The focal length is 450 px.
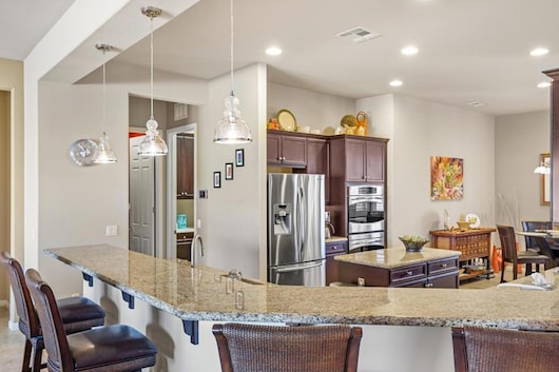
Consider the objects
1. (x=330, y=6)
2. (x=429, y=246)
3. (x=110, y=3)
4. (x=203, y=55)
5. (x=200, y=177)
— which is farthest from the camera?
(x=429, y=246)

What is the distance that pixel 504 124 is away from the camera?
836 centimetres

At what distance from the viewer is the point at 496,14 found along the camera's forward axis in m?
3.53

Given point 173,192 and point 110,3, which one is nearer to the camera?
point 110,3

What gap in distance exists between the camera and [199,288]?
6.28 ft

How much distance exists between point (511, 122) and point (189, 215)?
6.09 meters

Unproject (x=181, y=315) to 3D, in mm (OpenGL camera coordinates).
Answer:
(-343, -457, -1582)

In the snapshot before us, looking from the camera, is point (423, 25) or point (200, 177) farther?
point (200, 177)

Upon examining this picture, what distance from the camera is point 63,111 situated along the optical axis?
445 centimetres

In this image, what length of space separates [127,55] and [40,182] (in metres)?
1.51

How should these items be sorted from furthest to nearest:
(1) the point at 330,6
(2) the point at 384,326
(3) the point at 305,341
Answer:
(1) the point at 330,6, (2) the point at 384,326, (3) the point at 305,341

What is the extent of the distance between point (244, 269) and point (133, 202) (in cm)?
258

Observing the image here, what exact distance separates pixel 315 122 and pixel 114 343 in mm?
4780

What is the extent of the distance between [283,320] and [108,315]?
209cm

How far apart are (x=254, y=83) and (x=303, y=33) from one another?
3.74ft

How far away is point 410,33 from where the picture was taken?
12.9 ft

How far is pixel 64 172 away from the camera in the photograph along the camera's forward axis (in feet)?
14.6

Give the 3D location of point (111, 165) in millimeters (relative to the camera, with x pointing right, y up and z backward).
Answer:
(-1756, 209, -4711)

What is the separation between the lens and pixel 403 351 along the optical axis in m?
1.67

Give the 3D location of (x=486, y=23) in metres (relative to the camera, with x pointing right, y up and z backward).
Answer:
(1.75, 1.37, -3.74)

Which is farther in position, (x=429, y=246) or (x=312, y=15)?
(x=429, y=246)

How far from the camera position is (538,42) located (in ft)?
13.8

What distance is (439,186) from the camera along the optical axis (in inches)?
283
